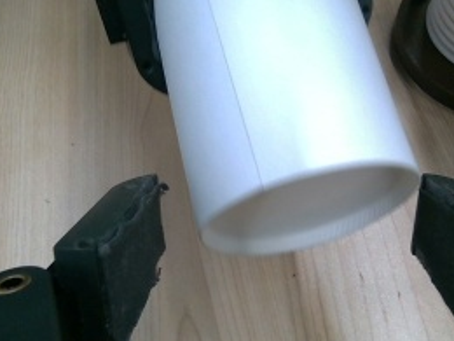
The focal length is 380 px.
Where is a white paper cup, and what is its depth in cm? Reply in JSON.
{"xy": [301, 165], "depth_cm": 8.6}
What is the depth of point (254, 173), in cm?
8.8
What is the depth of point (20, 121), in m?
0.216
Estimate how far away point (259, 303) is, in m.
0.168
